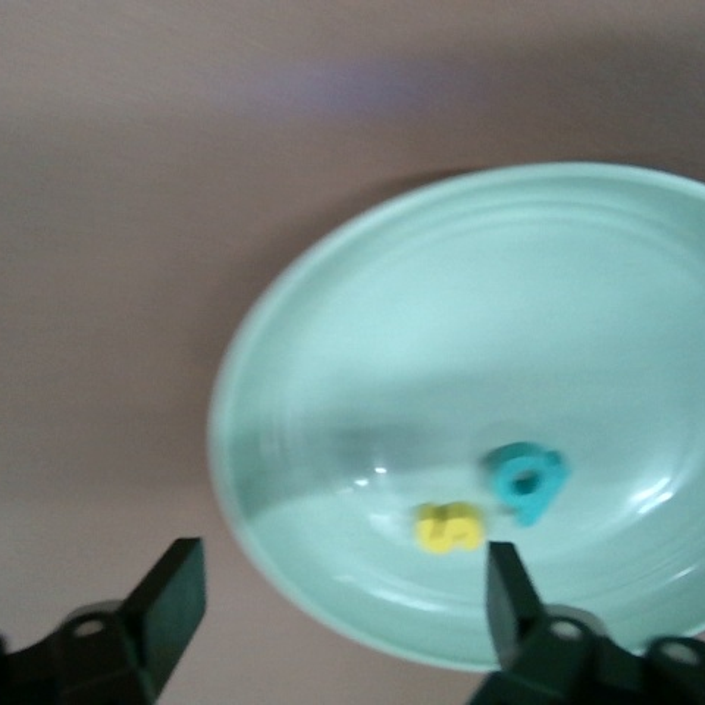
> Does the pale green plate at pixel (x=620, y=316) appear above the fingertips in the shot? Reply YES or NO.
YES.
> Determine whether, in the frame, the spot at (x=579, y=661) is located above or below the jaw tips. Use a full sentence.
In the frame, the spot at (x=579, y=661) is below the jaw tips.
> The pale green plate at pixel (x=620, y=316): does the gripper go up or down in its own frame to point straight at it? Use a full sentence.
For pointing at the pale green plate at pixel (x=620, y=316), the required vertical shift in the gripper's frame is up.
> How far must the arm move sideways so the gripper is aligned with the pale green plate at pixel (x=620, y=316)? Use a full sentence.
Centering the tool tip on the pale green plate at pixel (x=620, y=316) calls for a sideways translation of 0.082 metres to the right.
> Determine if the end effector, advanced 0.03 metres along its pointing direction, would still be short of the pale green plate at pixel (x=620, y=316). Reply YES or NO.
NO.
